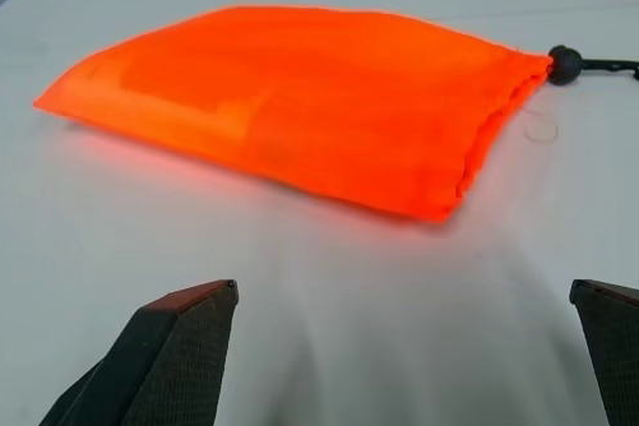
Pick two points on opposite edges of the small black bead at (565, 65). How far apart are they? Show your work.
Real span: about 1.8 cm
Endpoints: (564, 85), (566, 48)
Span in the image = sqrt((566 - 564)^2 + (85 - 48)^2) = 37 px
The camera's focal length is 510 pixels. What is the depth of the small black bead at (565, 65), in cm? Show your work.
Distance = focal length * real span / span in the image = 510 * 1.8 / 37 = 24.8 cm
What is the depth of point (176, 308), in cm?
7.7
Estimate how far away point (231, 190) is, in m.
0.200
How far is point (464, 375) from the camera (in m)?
0.135
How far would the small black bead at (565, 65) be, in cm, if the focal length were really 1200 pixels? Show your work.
Distance = focal length * real span / span in the image = 1200 * 1.8 / 37 = 58.4 cm
